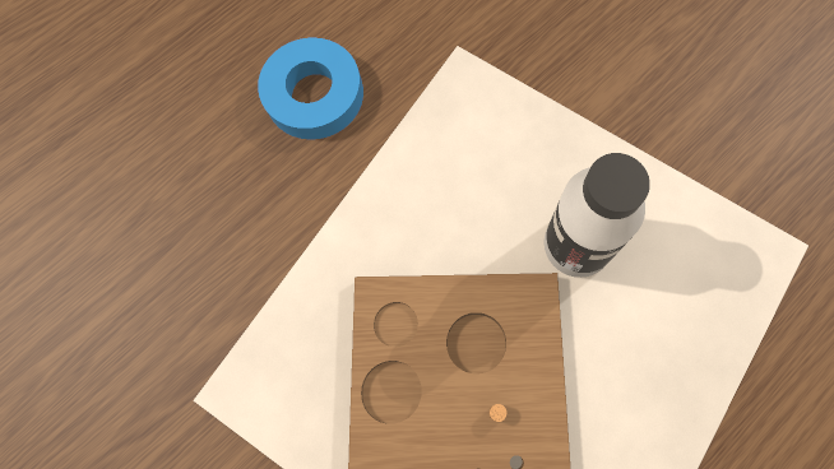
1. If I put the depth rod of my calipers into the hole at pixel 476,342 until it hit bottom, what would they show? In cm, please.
0.9
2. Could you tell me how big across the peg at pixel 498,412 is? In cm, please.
1.0
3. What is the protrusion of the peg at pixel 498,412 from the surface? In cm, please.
1.2
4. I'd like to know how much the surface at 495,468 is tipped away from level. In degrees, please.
0
